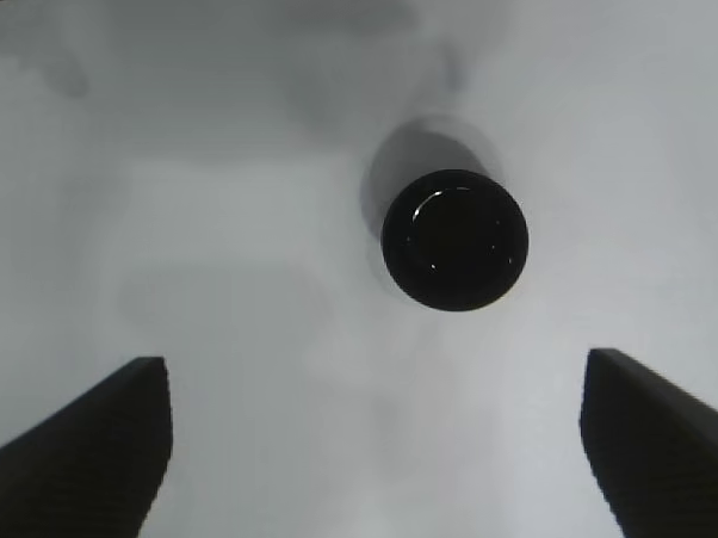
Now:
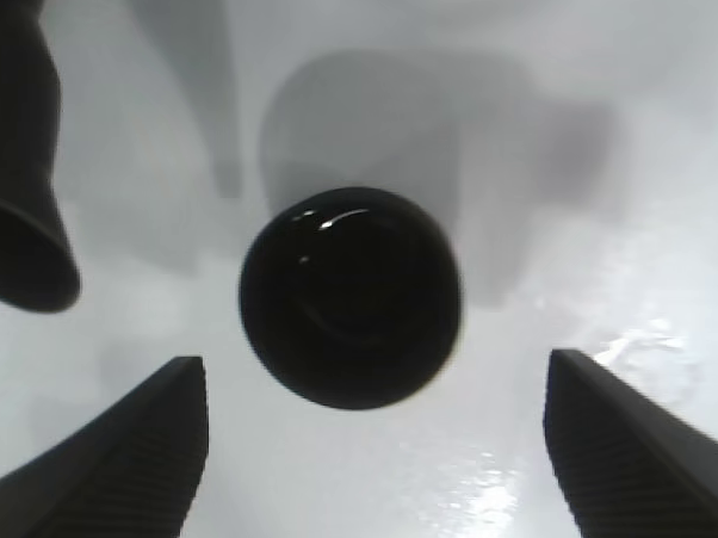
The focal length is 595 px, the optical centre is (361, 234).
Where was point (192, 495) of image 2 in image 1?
on the gripper
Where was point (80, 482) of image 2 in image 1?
on the gripper
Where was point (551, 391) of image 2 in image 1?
on the gripper
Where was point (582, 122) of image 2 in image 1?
out of view
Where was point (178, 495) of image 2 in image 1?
on the gripper
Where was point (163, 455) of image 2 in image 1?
on the gripper
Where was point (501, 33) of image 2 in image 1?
out of view
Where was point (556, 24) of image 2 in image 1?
out of view
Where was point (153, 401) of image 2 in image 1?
on the gripper
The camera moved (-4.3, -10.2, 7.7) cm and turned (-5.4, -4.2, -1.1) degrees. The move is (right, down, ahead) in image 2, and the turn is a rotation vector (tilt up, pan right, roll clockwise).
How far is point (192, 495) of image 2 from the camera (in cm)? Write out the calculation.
Match in image 1: it moves with the camera, so can't triangulate
Depth ≈ 11.1 cm
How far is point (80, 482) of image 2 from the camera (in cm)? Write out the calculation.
Match in image 1: it moves with the camera, so can't triangulate
Depth ≈ 7.5 cm
